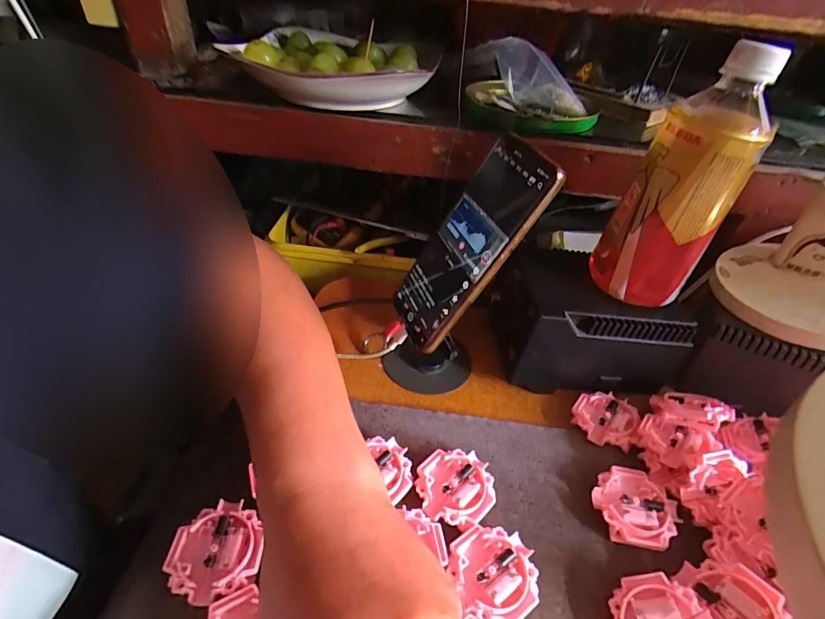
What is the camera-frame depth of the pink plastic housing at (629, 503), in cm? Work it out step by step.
Edges: (592, 504), (676, 504)
Actual size parallel to the image plane ≈ 5.8 cm
Apparent size = 676 − 592 = 84 px
Focal length ≈ 430 px
Distance from the camera = focal length × actual size ÷ apparent size = 430 × 5.8 ÷ 84 = 29.7 cm
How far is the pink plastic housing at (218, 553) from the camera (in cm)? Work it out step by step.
Edges: (167, 583), (262, 527)
Actual size parallel to the image plane ≈ 6.5 cm
Apparent size = √((262 − 167)² + (583 − 527)²) = 110 px
Distance from the camera = focal length × actual size ÷ apparent size = 430 × 6.5 ÷ 110 = 25.4 cm
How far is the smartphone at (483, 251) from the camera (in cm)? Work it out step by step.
Edges: (539, 152), (406, 330)
Actual size parallel to the image plane ≈ 16.8 cm
Apparent size = √((539 − 406)² + (330 − 152)²) = 222 px
Distance from the camera = focal length × actual size ÷ apparent size = 430 × 16.8 ÷ 222 = 32.5 cm
